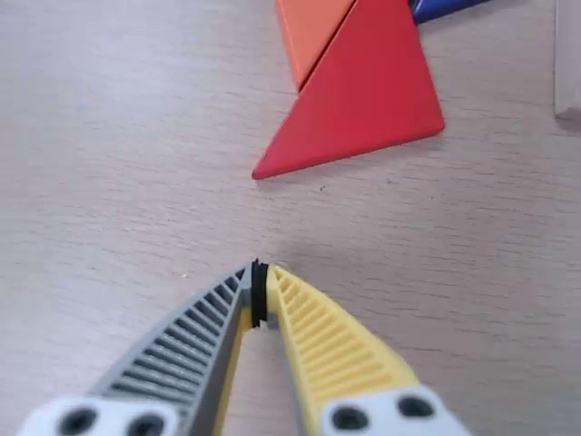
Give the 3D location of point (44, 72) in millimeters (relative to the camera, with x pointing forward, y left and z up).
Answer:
(149, 85, 51)

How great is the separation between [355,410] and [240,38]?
0.420 ft

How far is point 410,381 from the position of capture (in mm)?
82

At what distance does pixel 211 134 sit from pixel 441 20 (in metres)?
0.09

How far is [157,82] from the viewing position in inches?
5.84

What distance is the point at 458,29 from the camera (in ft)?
0.50

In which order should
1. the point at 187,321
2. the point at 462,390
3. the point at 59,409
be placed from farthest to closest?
the point at 462,390
the point at 187,321
the point at 59,409

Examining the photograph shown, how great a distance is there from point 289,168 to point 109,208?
0.211 ft

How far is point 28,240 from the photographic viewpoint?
14.4cm

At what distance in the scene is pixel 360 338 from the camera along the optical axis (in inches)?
3.71

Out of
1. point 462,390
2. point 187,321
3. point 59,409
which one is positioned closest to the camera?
point 59,409

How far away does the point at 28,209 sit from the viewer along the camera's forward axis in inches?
5.70

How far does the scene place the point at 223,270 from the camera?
14.4cm

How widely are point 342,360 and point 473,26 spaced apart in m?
0.13

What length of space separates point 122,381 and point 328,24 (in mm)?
128

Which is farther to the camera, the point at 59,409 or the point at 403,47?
the point at 403,47

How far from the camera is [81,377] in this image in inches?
5.54

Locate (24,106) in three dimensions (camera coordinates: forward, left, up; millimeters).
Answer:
(148, 92, 38)

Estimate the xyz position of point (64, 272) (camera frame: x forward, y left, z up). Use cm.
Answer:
(14.3, 7.5, -2.0)

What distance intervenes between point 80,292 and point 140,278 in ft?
0.07

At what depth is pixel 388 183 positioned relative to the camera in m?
0.15

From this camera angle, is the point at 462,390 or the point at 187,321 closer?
the point at 187,321

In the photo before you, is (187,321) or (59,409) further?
(187,321)
